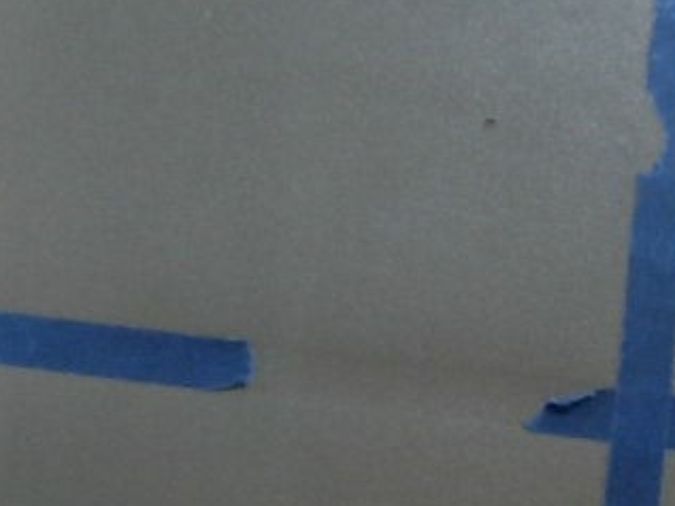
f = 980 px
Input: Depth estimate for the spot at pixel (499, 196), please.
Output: Looks like 183mm.
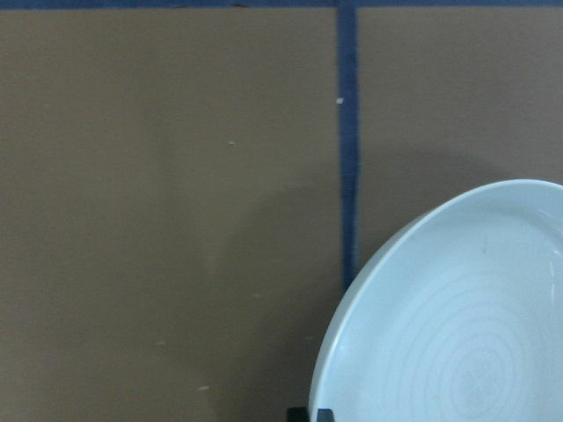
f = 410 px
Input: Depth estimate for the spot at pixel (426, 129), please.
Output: Looks like 190mm.
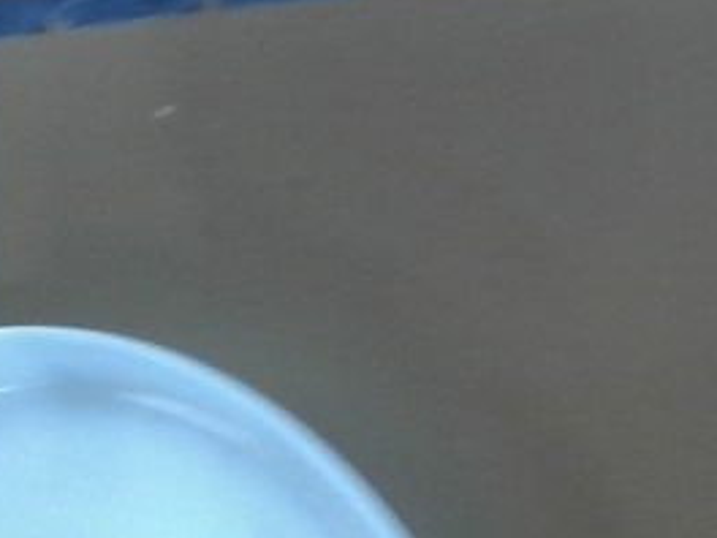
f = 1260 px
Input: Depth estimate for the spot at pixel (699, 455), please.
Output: Looks like 223mm.
